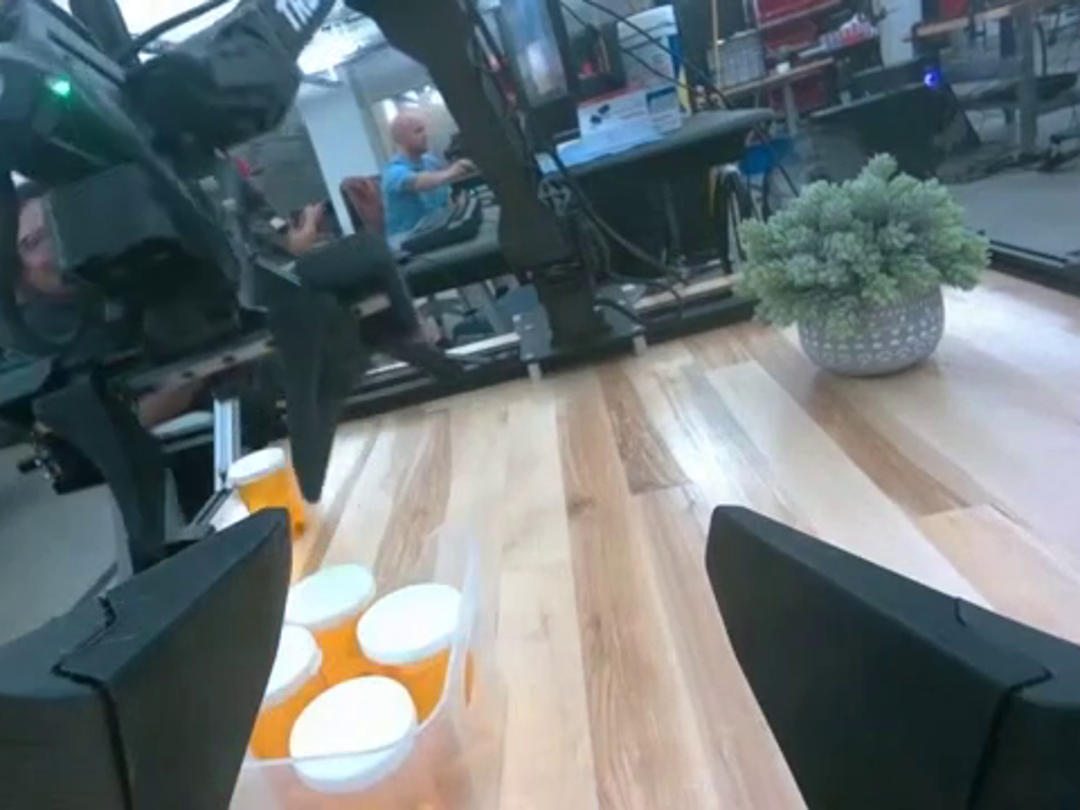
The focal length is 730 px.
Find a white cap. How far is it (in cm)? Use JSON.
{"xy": [352, 734], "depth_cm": 25.4}
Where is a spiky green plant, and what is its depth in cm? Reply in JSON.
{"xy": [867, 244], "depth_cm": 45.2}
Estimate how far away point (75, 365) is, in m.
0.306
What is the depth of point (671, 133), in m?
1.231
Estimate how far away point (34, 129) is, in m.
0.268
